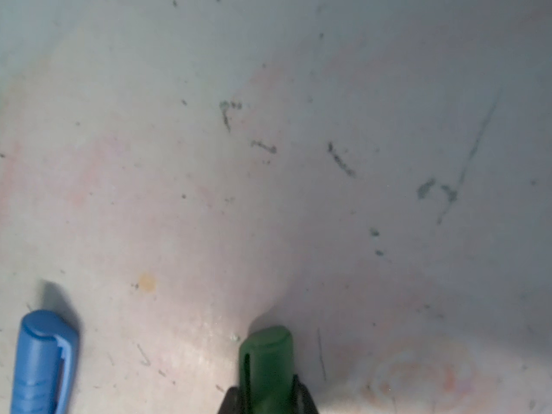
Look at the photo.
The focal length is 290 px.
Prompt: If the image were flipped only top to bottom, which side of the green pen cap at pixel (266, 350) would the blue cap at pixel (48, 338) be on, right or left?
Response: left

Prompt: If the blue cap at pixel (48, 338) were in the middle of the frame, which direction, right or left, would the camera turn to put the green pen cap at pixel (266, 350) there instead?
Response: right

